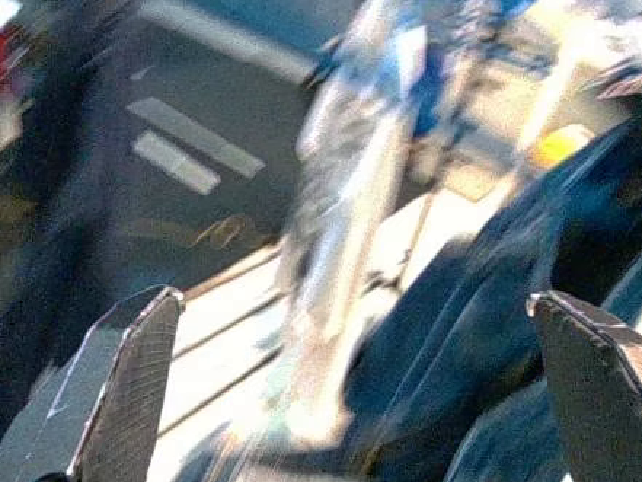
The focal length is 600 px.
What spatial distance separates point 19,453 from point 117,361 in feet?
0.055

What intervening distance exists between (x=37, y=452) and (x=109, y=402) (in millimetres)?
10

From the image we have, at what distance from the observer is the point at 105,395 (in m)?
0.077

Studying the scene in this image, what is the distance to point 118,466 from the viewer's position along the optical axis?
0.077 m

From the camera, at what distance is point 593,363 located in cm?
9.0

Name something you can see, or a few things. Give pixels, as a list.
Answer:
- jeans (533, 274)

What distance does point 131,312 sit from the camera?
0.096 m

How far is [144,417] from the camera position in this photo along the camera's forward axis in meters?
0.088

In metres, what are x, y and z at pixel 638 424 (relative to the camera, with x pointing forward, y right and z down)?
(0.078, 0.042, 0.024)

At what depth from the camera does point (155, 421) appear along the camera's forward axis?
9.4cm

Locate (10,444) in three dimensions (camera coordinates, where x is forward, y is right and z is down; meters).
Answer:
(0.073, -0.038, 0.025)

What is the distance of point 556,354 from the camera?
10.8cm

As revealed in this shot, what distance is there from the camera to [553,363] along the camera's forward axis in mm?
113
